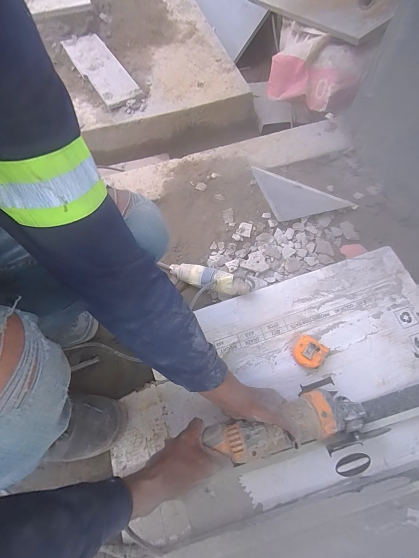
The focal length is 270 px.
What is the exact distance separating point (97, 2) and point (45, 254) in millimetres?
1497

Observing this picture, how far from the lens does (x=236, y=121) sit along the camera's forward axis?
106.6 cm

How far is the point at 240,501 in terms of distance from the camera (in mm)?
484

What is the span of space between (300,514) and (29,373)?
506 millimetres

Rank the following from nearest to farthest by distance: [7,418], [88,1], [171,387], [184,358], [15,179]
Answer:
[7,418] → [15,179] → [184,358] → [171,387] → [88,1]

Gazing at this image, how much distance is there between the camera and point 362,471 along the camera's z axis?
47.9 centimetres

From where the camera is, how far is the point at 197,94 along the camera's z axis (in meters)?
1.010

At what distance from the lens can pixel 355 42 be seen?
0.780m

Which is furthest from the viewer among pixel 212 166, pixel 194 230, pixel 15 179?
pixel 212 166

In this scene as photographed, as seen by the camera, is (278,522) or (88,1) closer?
(278,522)

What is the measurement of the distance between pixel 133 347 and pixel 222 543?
37.8cm

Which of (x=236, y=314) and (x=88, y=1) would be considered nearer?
(x=236, y=314)

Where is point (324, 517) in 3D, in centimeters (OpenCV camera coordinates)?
(18.9, 39.3, 45.2)

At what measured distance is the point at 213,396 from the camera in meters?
0.404

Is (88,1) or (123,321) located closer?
(123,321)

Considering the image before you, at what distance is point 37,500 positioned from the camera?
0.288 m

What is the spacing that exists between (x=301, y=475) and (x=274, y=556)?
0.397 ft

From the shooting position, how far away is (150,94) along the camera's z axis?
1.025 metres

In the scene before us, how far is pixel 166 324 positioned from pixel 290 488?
1.347 feet

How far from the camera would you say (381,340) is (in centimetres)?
55.5

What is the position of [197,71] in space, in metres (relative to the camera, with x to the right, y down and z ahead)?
(-0.047, -0.810, 1.070)

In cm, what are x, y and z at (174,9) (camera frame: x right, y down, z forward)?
(-15.6, -120.9, 123.2)

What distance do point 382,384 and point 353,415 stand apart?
4.64 inches
